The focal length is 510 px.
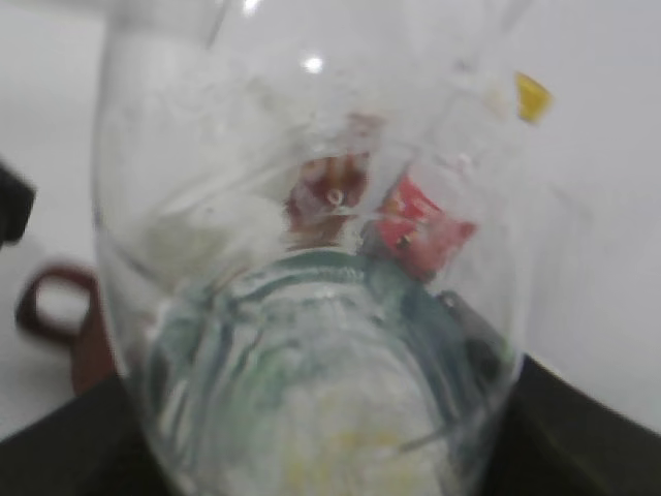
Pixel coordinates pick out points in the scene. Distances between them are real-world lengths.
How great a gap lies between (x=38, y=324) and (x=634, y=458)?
0.922ft

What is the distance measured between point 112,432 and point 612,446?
65 millimetres

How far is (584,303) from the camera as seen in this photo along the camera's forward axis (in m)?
0.388

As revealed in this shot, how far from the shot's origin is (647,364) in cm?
36.0

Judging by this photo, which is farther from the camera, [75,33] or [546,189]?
[75,33]

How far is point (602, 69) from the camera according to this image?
1.225ft

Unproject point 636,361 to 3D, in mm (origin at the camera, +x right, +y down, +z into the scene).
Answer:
(216, 94, 364)

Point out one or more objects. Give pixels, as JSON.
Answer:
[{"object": "cestbon", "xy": [310, 257]}]

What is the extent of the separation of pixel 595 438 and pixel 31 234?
327 mm

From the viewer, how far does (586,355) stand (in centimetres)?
38.9

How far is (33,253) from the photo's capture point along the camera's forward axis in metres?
0.301

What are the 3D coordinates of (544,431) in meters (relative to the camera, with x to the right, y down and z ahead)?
(0.028, 0.027, 0.067)

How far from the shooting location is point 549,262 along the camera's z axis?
404 millimetres

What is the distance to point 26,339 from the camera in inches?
10.49

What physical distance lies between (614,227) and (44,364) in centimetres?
37.5

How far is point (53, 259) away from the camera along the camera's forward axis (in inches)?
11.95

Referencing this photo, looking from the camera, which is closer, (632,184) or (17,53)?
(632,184)

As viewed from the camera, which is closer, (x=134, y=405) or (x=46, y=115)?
(x=134, y=405)
